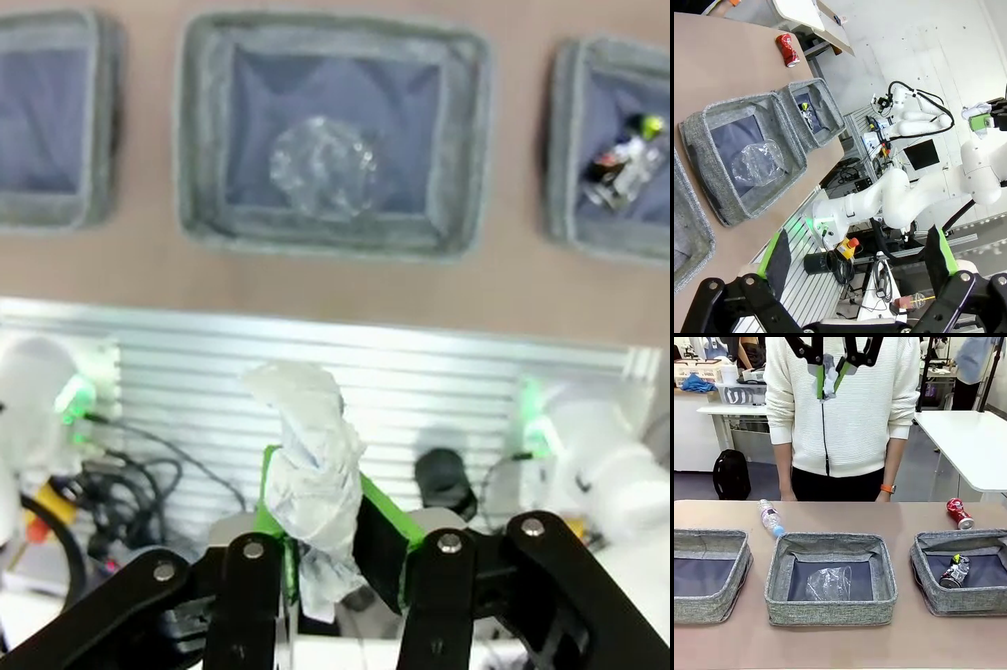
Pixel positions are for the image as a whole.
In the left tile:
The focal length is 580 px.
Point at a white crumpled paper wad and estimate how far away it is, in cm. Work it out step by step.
Location: (314, 448)
Edges: (261, 496), (359, 480)
Size in the image = √((359 − 261)² + (496 − 480)²) = 99 px
Real size ≈ 2.1 cm
Depth = focal length × real size / size in the image = 580 × 2.1 / 99 = 12.3 cm
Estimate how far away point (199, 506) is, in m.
0.899
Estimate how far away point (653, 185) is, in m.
0.553
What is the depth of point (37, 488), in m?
0.867
